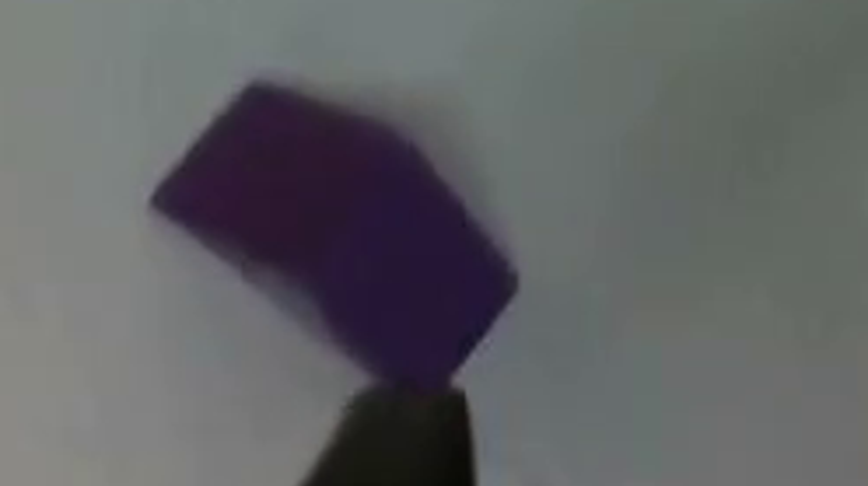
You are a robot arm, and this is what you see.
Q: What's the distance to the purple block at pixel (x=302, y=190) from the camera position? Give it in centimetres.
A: 33.9 cm.
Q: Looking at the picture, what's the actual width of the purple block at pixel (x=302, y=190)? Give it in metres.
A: 0.029 m.
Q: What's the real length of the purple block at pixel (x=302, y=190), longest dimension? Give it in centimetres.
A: 5.7 cm.
